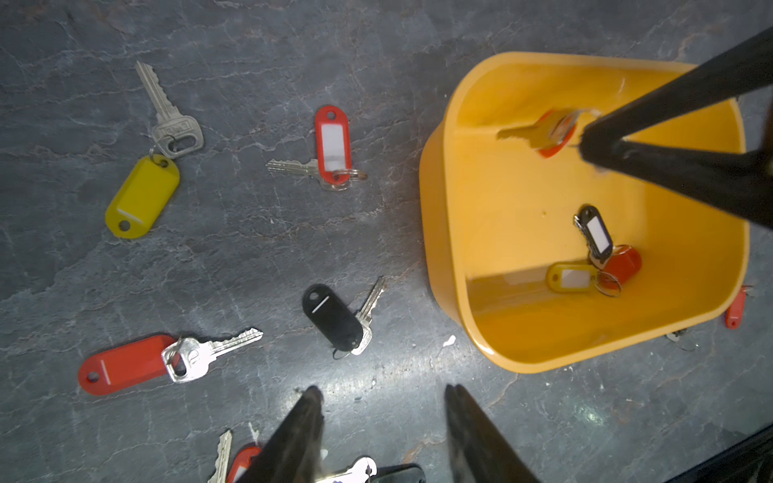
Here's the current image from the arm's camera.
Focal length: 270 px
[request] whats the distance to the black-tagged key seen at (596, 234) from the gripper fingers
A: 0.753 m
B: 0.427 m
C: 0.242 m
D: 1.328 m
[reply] C
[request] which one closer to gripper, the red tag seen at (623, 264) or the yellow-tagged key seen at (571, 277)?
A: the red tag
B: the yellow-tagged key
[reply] B
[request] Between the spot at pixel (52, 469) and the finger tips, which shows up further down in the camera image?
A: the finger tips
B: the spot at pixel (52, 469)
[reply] B
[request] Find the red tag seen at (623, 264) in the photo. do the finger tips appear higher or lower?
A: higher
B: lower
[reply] B
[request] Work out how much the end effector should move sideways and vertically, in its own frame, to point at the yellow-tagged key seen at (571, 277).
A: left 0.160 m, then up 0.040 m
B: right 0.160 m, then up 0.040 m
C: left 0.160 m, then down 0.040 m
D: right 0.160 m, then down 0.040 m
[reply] D
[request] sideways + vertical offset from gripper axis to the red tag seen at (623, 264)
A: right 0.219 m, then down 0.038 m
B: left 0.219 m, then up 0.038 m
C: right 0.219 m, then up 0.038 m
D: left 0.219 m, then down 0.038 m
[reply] A
